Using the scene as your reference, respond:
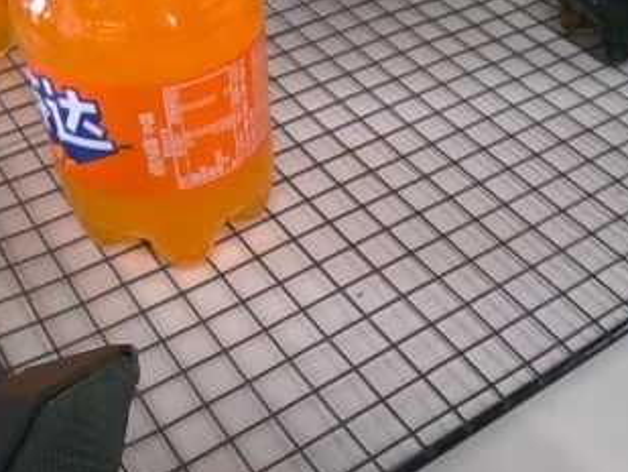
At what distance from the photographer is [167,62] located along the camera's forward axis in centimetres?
19.0

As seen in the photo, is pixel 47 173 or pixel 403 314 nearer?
pixel 403 314

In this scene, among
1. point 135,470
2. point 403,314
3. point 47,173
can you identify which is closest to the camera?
point 135,470

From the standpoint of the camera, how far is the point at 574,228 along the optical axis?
9.60 inches

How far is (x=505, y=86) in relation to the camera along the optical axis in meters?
0.295

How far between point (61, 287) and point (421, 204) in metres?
0.111

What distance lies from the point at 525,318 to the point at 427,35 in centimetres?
14.1

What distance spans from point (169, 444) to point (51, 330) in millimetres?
52

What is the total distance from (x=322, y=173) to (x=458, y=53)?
85 millimetres

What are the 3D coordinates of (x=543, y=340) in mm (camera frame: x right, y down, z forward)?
(62, 29, 215)

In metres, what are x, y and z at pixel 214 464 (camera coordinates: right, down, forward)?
(-0.024, 0.056, 0.193)

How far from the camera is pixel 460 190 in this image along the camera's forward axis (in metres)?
0.257

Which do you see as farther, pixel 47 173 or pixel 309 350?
pixel 47 173

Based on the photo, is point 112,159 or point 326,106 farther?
point 326,106

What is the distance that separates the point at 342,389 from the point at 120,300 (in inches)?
2.76

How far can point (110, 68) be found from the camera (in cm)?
18.7

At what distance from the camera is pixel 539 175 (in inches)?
10.29

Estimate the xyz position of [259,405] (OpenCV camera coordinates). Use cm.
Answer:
(-1.4, 4.4, 20.5)

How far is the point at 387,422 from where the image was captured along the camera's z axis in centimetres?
19.9

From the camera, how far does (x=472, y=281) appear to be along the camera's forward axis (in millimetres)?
231

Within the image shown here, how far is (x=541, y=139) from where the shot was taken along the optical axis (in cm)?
27.4

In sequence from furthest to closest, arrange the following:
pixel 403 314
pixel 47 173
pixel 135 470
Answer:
pixel 47 173, pixel 403 314, pixel 135 470
